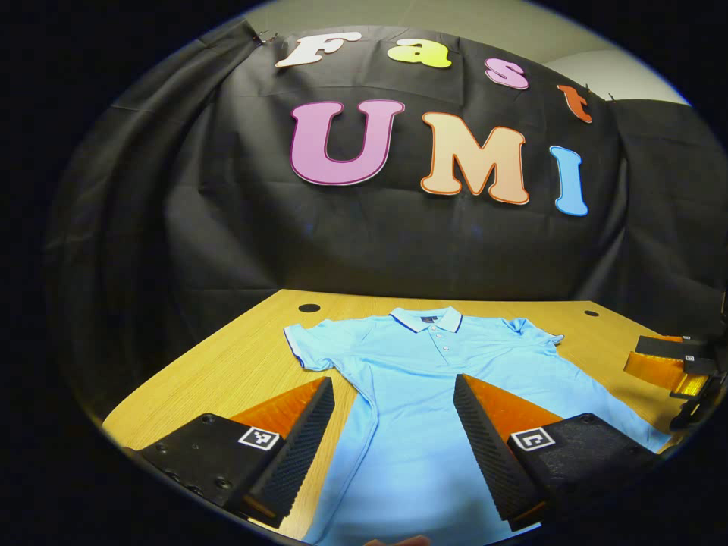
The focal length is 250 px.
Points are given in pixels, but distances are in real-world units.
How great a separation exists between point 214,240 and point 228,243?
0.166ft

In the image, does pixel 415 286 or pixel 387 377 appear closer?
pixel 387 377

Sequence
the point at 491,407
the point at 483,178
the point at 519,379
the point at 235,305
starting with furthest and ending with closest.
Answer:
1. the point at 235,305
2. the point at 483,178
3. the point at 519,379
4. the point at 491,407

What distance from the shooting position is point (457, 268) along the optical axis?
631 mm

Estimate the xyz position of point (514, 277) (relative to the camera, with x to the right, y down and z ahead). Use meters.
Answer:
(0.443, 0.015, 0.619)

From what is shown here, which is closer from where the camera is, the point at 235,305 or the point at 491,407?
the point at 491,407

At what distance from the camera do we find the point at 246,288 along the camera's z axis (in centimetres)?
67.7

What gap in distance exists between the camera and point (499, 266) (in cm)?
61.6

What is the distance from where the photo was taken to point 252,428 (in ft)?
0.235

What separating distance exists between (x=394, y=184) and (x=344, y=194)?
13.5cm

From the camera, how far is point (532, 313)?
50.6cm

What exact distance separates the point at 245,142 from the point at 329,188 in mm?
343

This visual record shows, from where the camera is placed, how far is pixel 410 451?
16.7 centimetres

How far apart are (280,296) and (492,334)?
52.8 cm

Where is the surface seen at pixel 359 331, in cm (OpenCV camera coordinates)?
(-1.1, 12.4, 44.2)

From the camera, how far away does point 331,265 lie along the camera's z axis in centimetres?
66.7

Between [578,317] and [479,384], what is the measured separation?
607 mm

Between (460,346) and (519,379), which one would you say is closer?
(519,379)

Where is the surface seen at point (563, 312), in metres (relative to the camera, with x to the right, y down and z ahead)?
(0.548, 0.122, 0.496)

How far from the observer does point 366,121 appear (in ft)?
1.797

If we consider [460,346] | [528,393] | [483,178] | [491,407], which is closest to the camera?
[491,407]

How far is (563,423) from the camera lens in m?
0.052

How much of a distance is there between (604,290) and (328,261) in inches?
38.85
